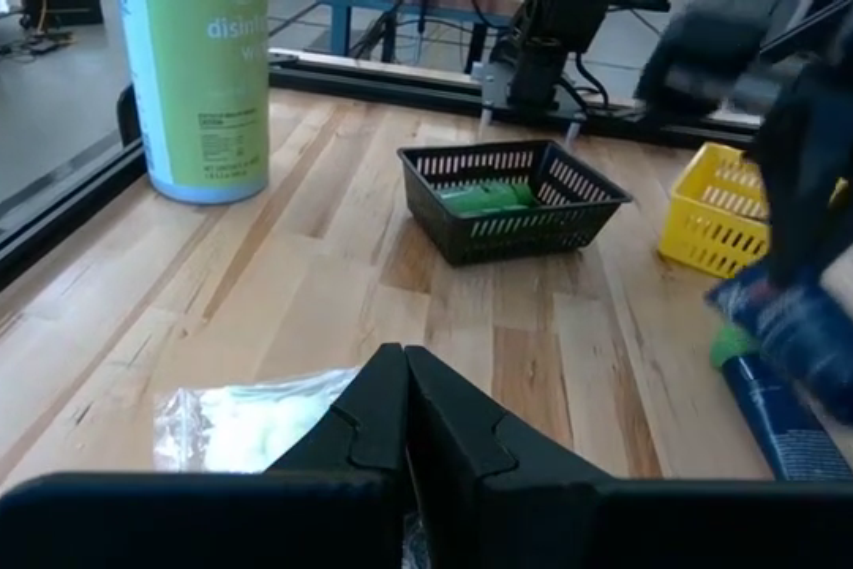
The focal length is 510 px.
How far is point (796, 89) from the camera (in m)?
0.219
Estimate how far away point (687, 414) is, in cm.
29.4
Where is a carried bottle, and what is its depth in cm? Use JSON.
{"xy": [195, 40], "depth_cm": 35.5}
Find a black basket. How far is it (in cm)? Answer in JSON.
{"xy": [553, 228], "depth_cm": 39.1}
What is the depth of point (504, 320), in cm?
35.0
